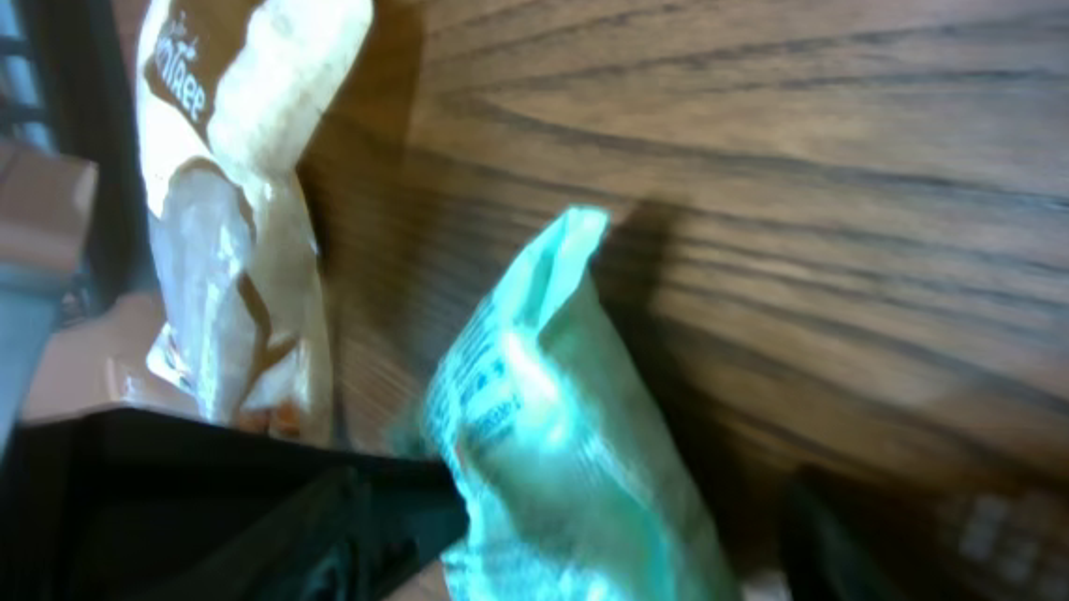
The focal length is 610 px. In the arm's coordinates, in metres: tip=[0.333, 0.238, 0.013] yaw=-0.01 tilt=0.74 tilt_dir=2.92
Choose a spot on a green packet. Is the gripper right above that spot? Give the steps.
Green packet: at (588, 543)
Spot straight below the gripper: (601, 493)
Error right in the image ≈ -0.001 m
Error up in the image ≈ -0.009 m
Image right, in the arm's axes = (cos(yaw), sin(yaw)) = (cos(-0.01), sin(-0.01)) = (1.000, -0.010)
Image up, in the arm's axes = (-sin(yaw), cos(yaw)) = (0.010, 1.000)
Move = error right × image right + error up × image up = -0.001 × (1.000, -0.010) + (-0.009) × (0.010, 1.000) = (-0.001, -0.009) m
New position = tip + move = (0.333, 0.238) + (-0.001, -0.009) = (0.332, 0.229) m
Length of the move = √((-0.001)² + (-0.009)²) = 0.009 m
Lined up (within 0.02 m)? 0.009 < 0.02, so yes
